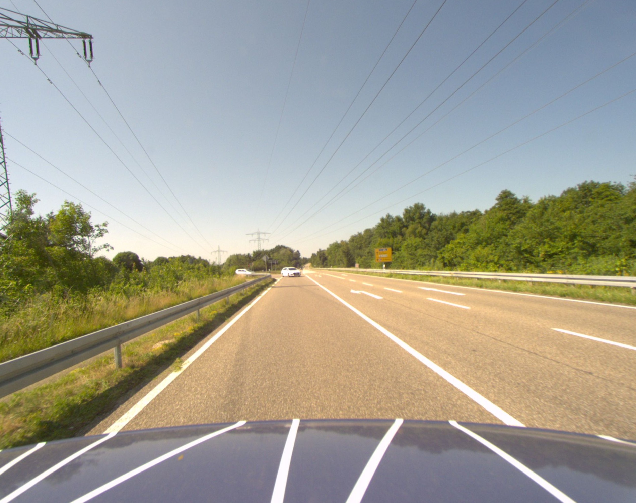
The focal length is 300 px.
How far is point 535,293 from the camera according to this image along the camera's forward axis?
43.0ft

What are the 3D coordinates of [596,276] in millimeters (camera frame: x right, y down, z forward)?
(11976, 1117, 14090)

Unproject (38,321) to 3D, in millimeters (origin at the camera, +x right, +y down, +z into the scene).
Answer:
(-7543, 1885, 7569)

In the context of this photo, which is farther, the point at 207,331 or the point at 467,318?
the point at 467,318

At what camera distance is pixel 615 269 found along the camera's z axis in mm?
14310

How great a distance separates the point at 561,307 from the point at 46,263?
78.9ft

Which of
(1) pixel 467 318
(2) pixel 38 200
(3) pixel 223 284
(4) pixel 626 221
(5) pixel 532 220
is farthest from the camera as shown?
(4) pixel 626 221

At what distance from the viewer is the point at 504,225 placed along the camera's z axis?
4703cm

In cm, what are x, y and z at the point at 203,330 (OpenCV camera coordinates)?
(-305, 209, 777)

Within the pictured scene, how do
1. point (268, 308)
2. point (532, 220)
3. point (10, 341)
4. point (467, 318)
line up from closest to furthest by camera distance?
point (10, 341) → point (467, 318) → point (268, 308) → point (532, 220)

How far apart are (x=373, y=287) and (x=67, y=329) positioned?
1756 cm

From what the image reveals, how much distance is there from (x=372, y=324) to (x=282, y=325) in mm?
2539

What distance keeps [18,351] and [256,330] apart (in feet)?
17.4

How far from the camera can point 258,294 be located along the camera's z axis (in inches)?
692

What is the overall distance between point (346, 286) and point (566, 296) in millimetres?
14125

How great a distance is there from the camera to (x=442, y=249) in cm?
4428

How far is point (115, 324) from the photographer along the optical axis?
9.77 meters

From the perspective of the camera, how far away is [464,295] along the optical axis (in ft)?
49.6

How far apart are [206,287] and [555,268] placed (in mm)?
26113

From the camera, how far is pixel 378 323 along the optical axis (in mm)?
8616

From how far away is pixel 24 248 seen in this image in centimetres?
1652

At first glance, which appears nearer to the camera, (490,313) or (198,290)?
(490,313)

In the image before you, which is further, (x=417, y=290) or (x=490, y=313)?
(x=417, y=290)
